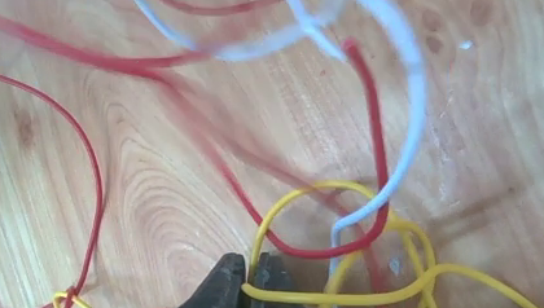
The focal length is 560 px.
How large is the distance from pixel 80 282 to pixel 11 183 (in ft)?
0.192

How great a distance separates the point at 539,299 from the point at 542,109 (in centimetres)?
3.9

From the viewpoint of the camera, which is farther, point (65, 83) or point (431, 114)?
point (65, 83)

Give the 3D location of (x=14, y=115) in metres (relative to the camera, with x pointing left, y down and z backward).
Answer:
(0.104, -0.015, -0.227)

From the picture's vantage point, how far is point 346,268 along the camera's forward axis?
0.451 feet

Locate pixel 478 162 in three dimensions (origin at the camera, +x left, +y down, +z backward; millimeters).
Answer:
(-44, 2, -119)

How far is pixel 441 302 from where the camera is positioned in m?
0.123

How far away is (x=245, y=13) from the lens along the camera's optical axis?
156mm

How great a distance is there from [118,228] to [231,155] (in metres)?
0.057

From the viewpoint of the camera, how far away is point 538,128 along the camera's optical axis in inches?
4.42

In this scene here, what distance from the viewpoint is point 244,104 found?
156 millimetres

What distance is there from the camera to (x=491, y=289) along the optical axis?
4.60 inches

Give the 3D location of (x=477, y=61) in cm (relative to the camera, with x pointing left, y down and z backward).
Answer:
(-4.3, -1.9, -11.9)

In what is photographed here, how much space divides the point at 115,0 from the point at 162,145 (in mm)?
52

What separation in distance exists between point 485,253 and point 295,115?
5.8 centimetres

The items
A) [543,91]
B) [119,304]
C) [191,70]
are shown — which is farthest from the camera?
[119,304]

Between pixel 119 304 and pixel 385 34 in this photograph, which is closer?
pixel 385 34

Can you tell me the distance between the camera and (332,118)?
140mm

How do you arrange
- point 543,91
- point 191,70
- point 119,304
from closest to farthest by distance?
point 543,91 → point 191,70 → point 119,304

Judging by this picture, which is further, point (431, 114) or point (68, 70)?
point (68, 70)

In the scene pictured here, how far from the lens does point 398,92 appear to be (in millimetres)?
130

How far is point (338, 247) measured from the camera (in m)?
0.139

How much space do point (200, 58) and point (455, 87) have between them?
7.6 cm
